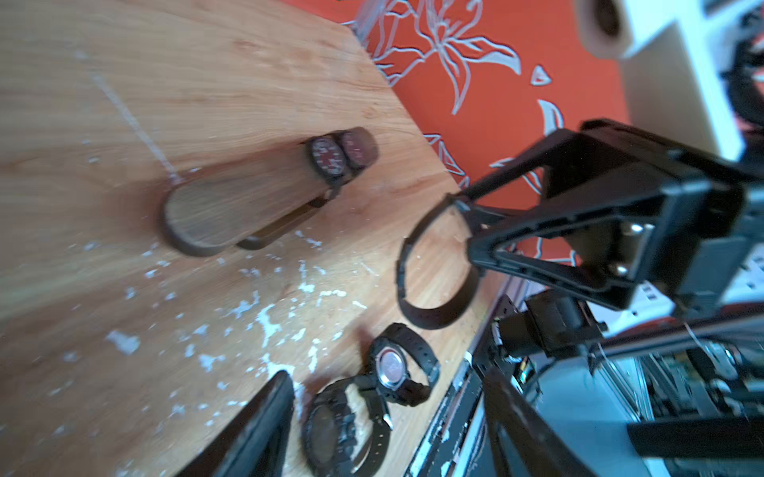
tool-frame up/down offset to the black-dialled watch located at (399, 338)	115 millimetres down.
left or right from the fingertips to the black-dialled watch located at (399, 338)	Right.
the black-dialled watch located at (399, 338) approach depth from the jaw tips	123 millimetres.
